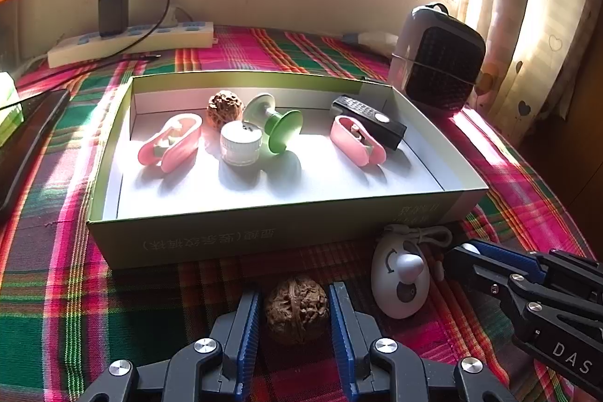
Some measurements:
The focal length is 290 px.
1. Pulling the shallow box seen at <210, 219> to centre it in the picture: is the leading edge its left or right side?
Right
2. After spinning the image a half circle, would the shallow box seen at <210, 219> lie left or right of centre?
Right
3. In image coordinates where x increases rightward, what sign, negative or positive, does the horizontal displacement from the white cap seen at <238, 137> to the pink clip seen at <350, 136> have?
Positive
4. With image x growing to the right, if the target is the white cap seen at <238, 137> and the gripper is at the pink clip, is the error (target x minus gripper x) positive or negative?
Negative
